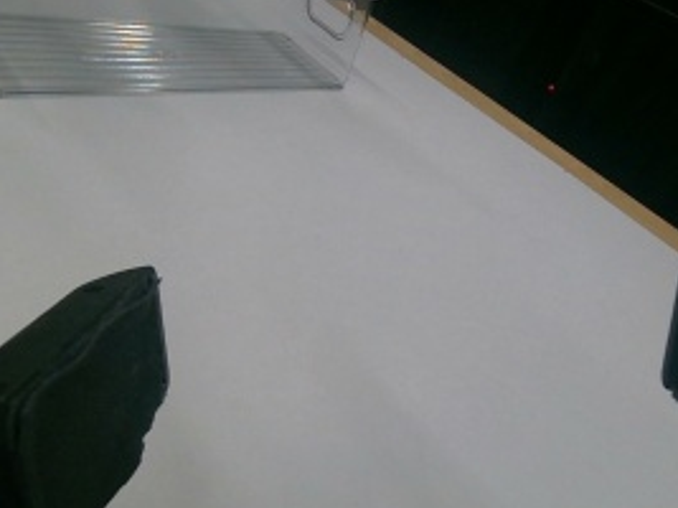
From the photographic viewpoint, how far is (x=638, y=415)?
25.1cm

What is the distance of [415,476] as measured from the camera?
19.4 cm

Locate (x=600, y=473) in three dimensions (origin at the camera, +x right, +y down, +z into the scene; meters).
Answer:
(0.106, 0.089, 0.219)

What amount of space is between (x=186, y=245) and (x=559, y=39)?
4.867ft

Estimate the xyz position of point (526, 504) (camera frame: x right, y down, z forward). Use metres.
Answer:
(0.069, 0.092, 0.198)

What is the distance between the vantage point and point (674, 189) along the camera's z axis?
1566 mm

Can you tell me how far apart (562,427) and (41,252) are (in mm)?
225

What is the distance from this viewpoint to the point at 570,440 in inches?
8.94

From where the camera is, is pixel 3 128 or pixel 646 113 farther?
pixel 646 113

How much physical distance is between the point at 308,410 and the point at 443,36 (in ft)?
4.975

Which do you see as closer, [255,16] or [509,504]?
[509,504]

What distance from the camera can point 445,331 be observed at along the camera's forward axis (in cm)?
25.6

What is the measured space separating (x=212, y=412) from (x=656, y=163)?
1.719 metres

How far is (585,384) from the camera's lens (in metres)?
0.256

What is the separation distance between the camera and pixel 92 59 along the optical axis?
330 millimetres

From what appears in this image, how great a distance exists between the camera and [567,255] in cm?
34.2

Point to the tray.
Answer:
[148,54]

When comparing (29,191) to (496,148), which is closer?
(29,191)
